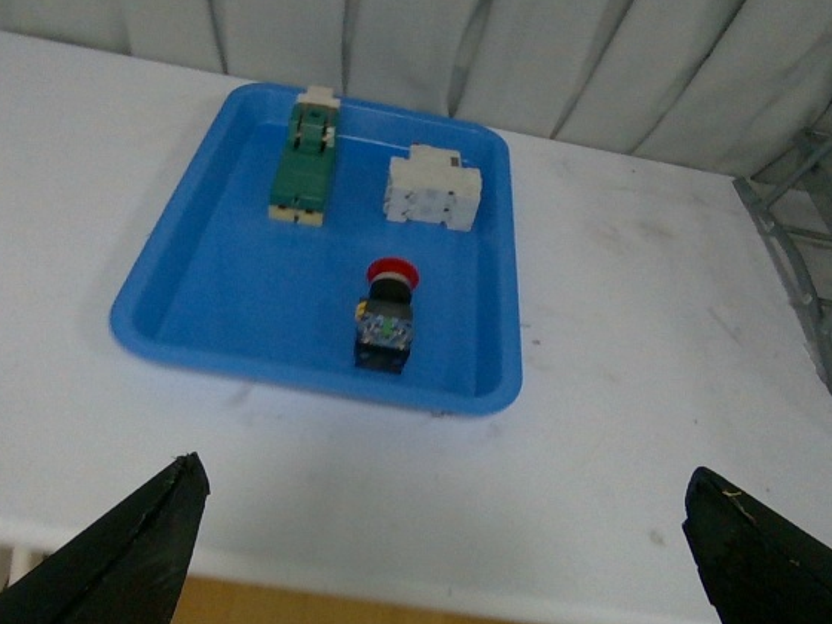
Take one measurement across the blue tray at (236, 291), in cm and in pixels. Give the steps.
True span ≈ 25.8 cm
Edges: (162, 214), (514, 276)
Span in pixels = √((514 - 162)² + (276 - 214)²) = 357 px
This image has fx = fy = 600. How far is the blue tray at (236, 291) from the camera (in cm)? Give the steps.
Depth = focal length · true span / span in pixels = 600 · 25.8 / 357 = 43.4 cm
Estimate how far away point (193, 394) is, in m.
0.37
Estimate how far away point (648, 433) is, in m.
0.41
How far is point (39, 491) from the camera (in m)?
0.32
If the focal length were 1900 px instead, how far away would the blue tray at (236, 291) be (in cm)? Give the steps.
Depth = focal length · true span / span in pixels = 1900 · 25.8 / 357 = 137.3 cm
